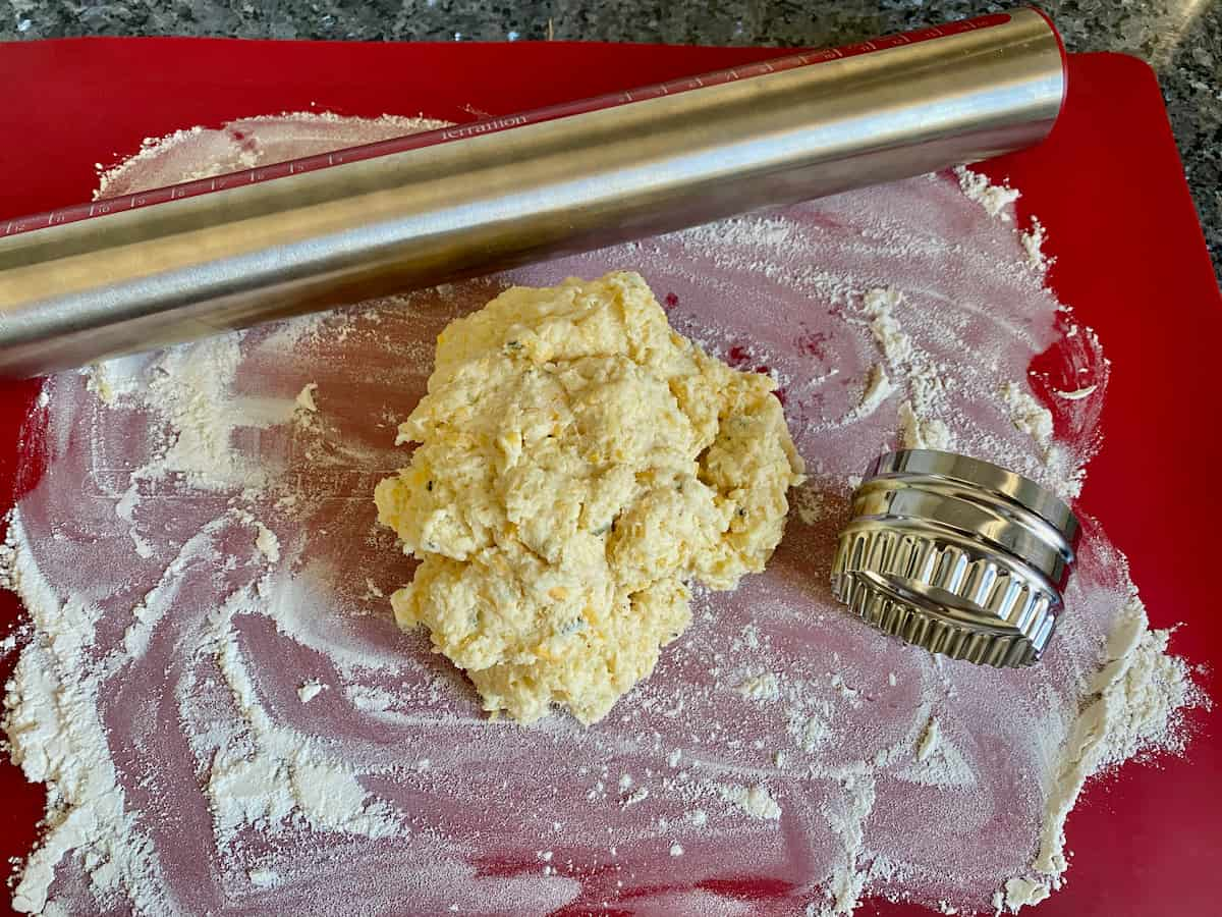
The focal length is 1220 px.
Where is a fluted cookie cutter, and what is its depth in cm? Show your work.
Pixel: (957, 556)
Edge pixels: (854, 518), (1062, 600)
Apparent size = √((1062 - 854)² + (600 - 518)²) = 224 px
True size ≈ 6.4 cm
Distance from the camera = focal length · true size / apparent size = 1220 · 6.4 / 224 = 34.9 cm
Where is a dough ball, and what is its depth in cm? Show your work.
Pixel: (579, 493)
Edge pixels: (484, 705), (664, 313)
Apparent size = √((664 - 484)² + (705 - 313)²) = 431 px
True size ≈ 12.1 cm
Distance from the camera = focal length · true size / apparent size = 1220 · 12.1 / 431 = 34.3 cm
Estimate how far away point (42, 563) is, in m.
0.362
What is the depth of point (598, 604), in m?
0.338
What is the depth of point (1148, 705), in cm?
36.8
